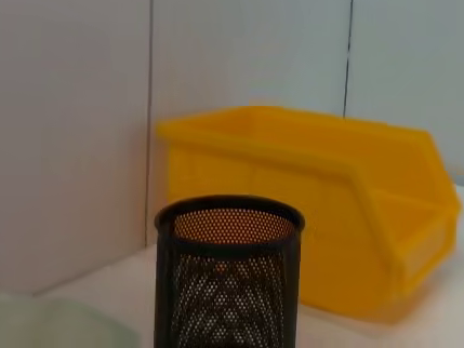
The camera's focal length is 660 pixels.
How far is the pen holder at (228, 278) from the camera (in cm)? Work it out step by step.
Physical size ≈ 7.6 cm
Opposite edges: (155, 270), (299, 272)
Size in the image = √((299 - 155)² + (272 - 270)²) = 144 px
Distance = focal length · physical size / size in the image = 660 · 7.6 / 144 = 34.8 cm
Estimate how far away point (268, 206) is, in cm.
39.8
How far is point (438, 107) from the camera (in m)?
0.869
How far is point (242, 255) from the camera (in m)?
0.330
